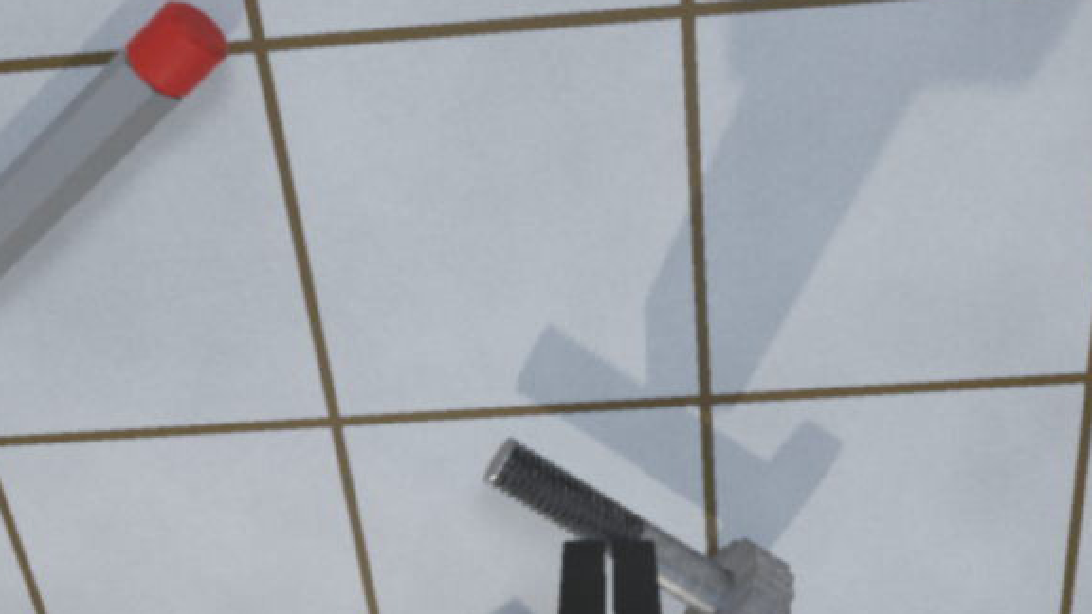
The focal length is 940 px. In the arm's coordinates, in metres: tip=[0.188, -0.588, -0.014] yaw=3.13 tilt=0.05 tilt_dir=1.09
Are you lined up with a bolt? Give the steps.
Bolt: at (719, 595)
Going straight down, the gripper lands at: (610, 546)
Offset right in the image ≈ 0.016 m
Offset up in the image ≈ -0.007 m
Image right, in the arm's axes = (cos(yaw), sin(yaw)) = (cos(3.13), sin(3.13)) = (-1.000, 0.012)
Image up, in the arm's axes = (-sin(yaw), cos(yaw)) = (-0.012, -1.000)
Move = offset right × image right + offset up × image up = 0.016 × (-1.000, 0.012) + (-0.007) × (-0.012, -1.000) = (-0.016, 0.007) m
Goal = tip + move = (0.188, -0.588) + (-0.016, 0.007) = (0.172, -0.581) m
Distance to move = √((-0.016)² + 0.007²) = 0.017 m
Lined up (within 0.02 m)? 0.017 < 0.02, so yes
